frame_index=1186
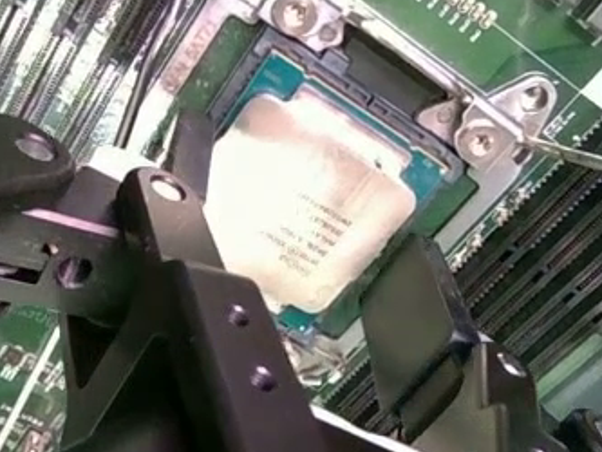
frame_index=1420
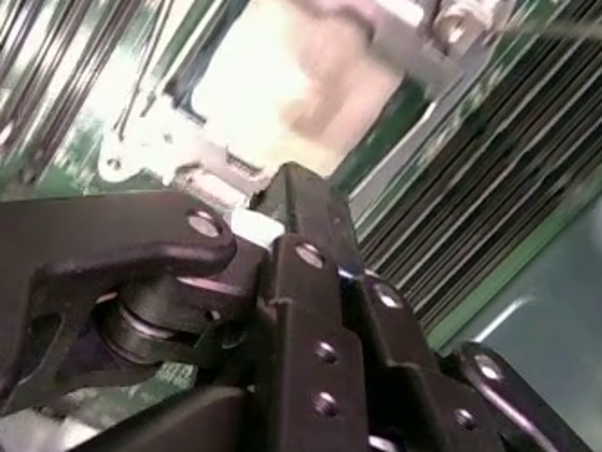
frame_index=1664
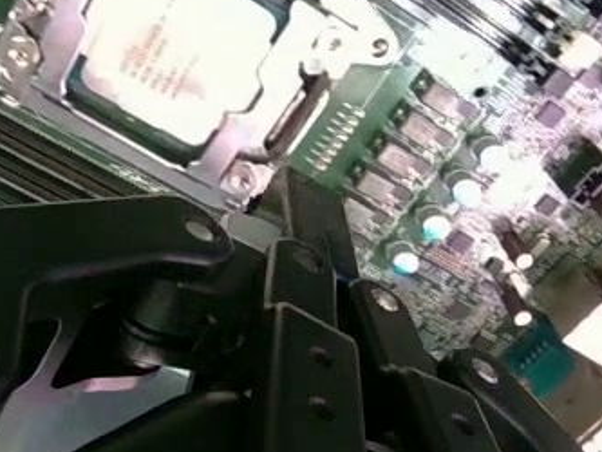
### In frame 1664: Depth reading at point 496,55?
About 20.3 cm.

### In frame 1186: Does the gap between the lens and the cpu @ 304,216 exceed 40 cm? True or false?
False.

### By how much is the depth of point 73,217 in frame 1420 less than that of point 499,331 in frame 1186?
8.1 cm.

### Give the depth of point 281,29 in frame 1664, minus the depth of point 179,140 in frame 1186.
5.6 cm.

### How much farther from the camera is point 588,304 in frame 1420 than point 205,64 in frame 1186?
5.1 cm.

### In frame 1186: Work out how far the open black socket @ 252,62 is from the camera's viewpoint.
About 14.4 cm.

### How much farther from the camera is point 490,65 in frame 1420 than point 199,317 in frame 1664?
8.1 cm.

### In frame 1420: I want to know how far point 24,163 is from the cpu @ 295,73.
About 7.9 cm.

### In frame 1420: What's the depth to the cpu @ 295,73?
About 18.3 cm.

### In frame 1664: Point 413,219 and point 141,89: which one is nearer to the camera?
Point 141,89.

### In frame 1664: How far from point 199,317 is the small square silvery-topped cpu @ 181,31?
About 10.2 cm.

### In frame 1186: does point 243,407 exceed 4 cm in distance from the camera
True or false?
True.

